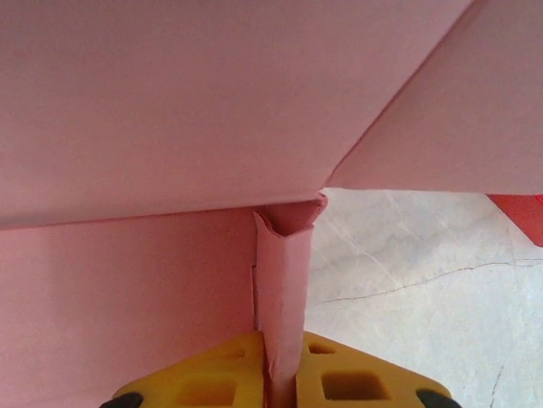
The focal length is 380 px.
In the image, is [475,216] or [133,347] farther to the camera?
[475,216]

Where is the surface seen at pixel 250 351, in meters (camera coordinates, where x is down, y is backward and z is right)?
(0.031, -0.078, -0.004)

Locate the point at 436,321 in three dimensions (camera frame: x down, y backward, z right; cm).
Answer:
(4.2, -13.3, 5.9)

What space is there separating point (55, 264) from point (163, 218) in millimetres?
27

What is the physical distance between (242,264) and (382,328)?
56 millimetres

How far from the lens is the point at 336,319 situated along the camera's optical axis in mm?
117

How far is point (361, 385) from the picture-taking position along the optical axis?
7.1 centimetres

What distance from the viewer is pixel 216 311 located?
0.102 meters

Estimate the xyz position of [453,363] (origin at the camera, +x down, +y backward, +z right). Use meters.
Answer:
(0.060, -0.139, 0.069)

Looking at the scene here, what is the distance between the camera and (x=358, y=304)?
4.71 inches

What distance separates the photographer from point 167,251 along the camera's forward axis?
0.313 ft

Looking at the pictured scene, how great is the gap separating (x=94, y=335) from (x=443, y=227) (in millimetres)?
112

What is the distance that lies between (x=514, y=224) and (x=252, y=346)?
11.7 cm

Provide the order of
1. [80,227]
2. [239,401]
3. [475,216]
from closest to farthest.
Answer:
1. [239,401]
2. [80,227]
3. [475,216]

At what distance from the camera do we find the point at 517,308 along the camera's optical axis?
149mm

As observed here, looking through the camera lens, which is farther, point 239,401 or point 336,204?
point 336,204

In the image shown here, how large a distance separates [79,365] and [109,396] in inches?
0.45

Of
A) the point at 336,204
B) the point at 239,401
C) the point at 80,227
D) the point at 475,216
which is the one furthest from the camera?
the point at 475,216

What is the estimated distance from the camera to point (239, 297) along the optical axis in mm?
104

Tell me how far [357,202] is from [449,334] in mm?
66

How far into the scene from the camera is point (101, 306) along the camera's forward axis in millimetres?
91

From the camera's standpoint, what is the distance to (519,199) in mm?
124

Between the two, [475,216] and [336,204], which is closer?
[336,204]
